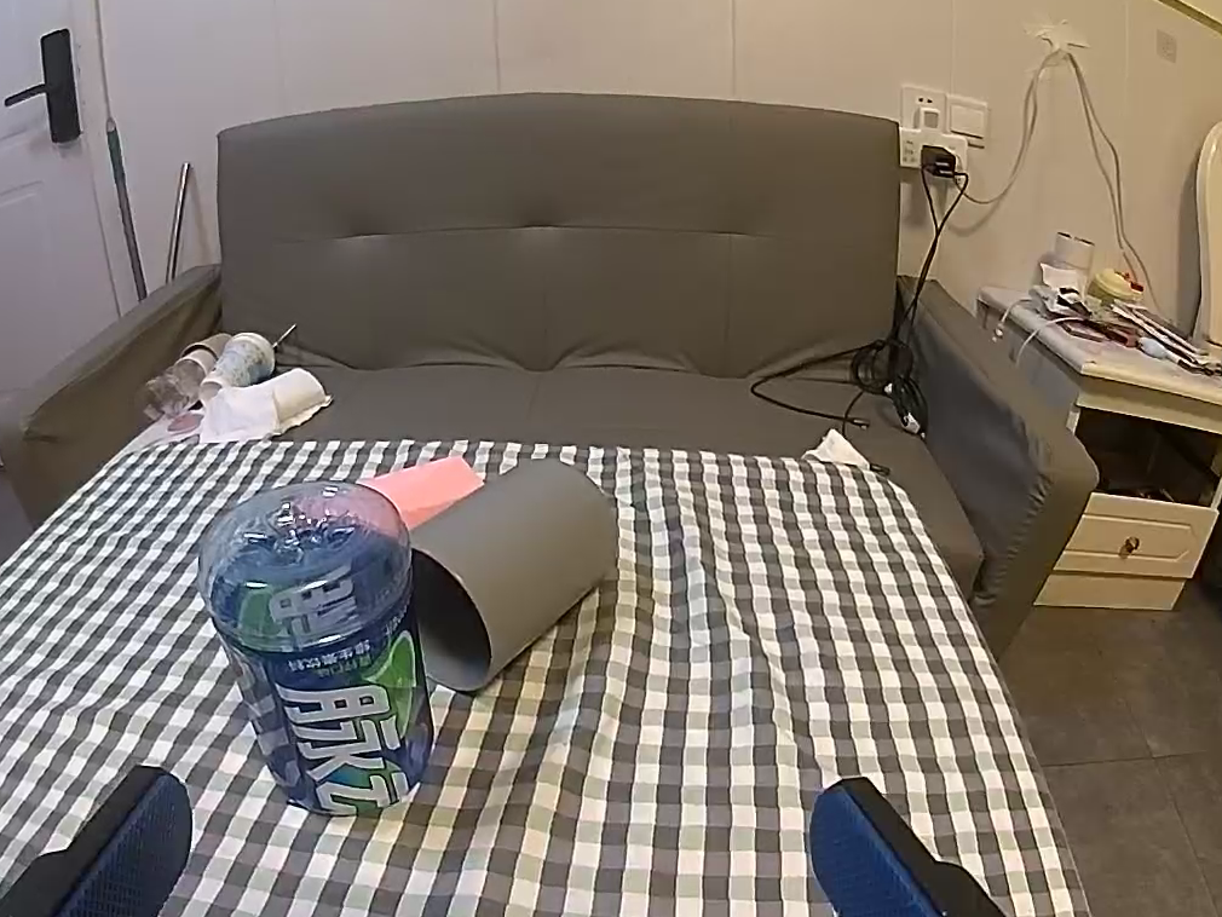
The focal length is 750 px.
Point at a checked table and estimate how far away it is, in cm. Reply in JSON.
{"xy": [685, 717], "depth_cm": 30.2}
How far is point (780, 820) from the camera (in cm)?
25.2
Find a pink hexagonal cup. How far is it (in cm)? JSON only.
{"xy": [426, 488], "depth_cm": 36.4}
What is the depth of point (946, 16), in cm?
83.9
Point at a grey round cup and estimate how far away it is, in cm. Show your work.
Location: (517, 571)
Edge pixels: (449, 508), (552, 625)
Size in pixels = √((552 − 449)² + (625 − 508)²) = 156 px
Physical size ≈ 6.6 cm
Depth = focal length × physical size ÷ size in pixels = 750 × 6.6 ÷ 156 = 31.7 cm
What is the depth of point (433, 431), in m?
0.996
